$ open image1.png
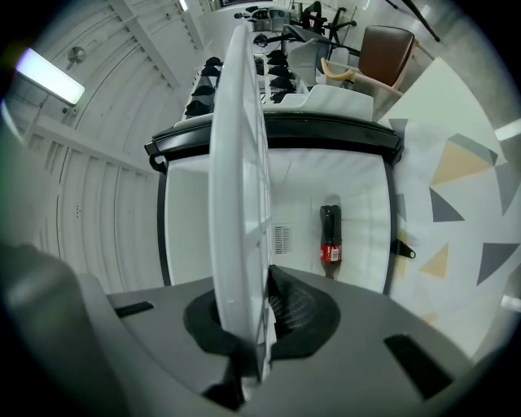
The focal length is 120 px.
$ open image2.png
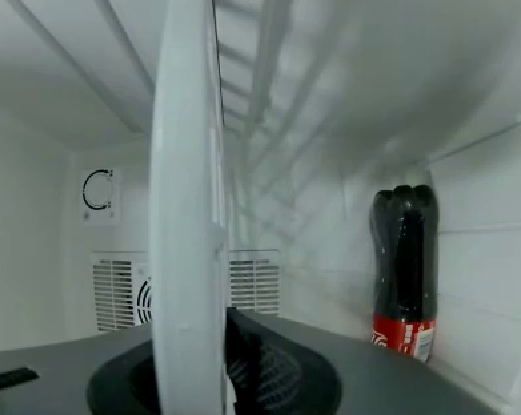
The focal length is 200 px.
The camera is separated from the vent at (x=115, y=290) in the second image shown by 6 inches.
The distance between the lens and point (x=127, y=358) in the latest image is 2 inches.
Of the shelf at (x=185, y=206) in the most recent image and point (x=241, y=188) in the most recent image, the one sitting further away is point (x=241, y=188) in the most recent image.
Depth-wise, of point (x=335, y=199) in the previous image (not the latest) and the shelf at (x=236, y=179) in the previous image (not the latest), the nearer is the shelf at (x=236, y=179) in the previous image (not the latest).
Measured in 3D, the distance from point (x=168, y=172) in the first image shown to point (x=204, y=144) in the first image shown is 4 inches.
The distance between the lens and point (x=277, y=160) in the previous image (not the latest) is 8 inches.
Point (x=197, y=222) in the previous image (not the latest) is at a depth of 11 inches.
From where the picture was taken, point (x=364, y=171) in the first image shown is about 8 inches away.
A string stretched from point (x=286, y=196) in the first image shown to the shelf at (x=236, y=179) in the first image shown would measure 13 inches.
